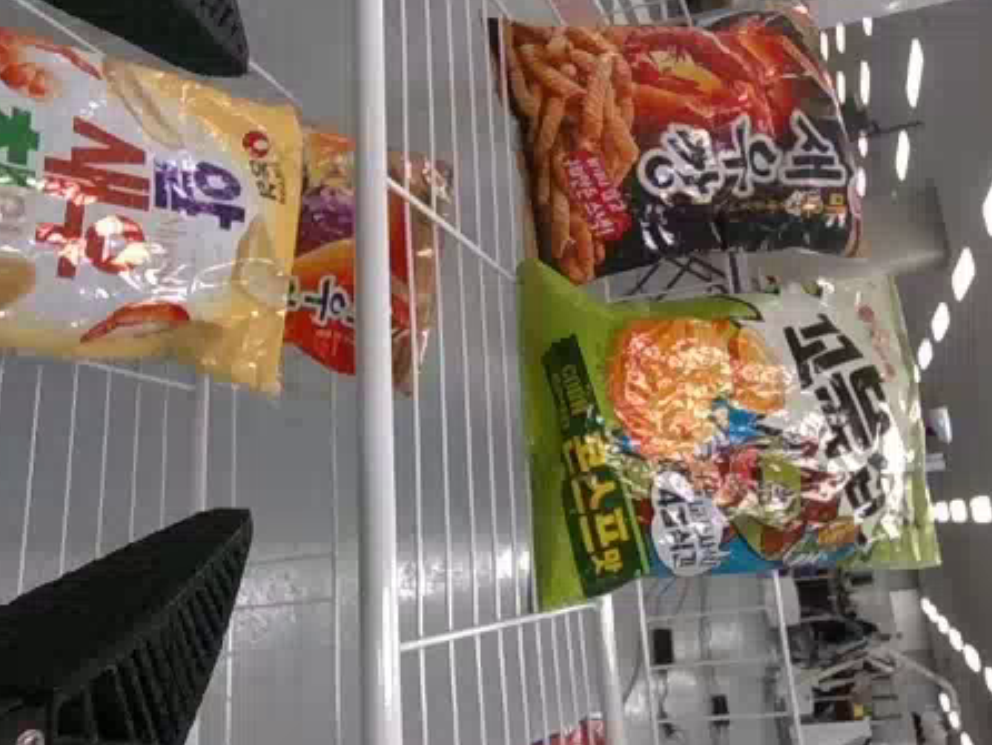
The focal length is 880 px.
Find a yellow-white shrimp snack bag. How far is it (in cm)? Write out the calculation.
Location: (78, 194)
Edges: (60, 357), (95, 52)
Size in pixels = sqrt((95 - 60)^2 + (357 - 52)^2) = 307 px
True size: about 16.1 cm
Depth = focal length * true size / size in pixels = 880 * 16.1 / 307 = 46.1 cm
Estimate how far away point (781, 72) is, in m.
0.503
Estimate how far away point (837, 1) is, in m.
0.563
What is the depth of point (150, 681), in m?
0.115
